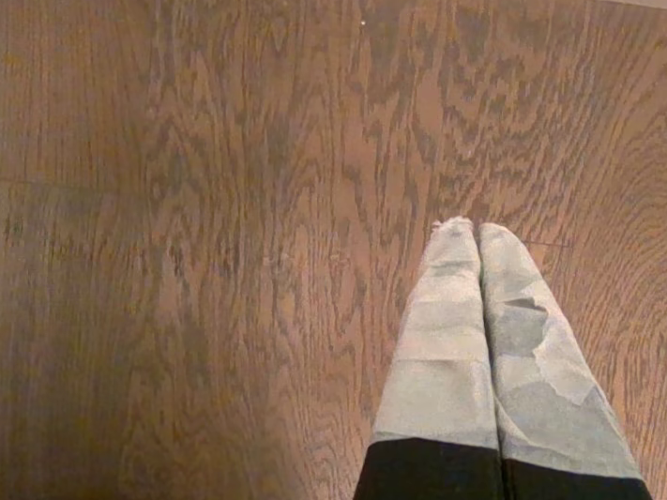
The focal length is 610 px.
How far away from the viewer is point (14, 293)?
56.7 centimetres

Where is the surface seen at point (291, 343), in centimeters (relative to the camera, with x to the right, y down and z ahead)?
(-3.6, 8.3, 54.2)

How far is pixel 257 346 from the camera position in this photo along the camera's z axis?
54.5 cm

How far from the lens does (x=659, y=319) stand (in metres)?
0.504

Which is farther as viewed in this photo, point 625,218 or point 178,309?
point 178,309

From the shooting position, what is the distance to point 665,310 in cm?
50.3

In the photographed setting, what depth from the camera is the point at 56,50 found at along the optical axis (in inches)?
21.62

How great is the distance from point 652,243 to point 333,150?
0.954ft

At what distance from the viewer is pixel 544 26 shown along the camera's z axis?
499 mm

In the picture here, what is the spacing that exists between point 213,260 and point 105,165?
0.399 feet

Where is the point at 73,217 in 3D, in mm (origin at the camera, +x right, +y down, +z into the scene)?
(-222, -28, 557)

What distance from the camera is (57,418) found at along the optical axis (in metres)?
0.570

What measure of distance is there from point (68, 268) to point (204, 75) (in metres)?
0.206

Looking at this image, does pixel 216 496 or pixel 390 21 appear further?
pixel 216 496

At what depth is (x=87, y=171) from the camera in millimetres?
553

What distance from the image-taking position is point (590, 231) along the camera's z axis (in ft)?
1.655

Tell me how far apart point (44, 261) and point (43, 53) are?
176mm

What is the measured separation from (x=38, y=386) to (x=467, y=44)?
480 millimetres

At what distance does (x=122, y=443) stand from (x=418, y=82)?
1.356 feet

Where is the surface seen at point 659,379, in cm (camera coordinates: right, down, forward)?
(29.3, 11.7, 50.8)
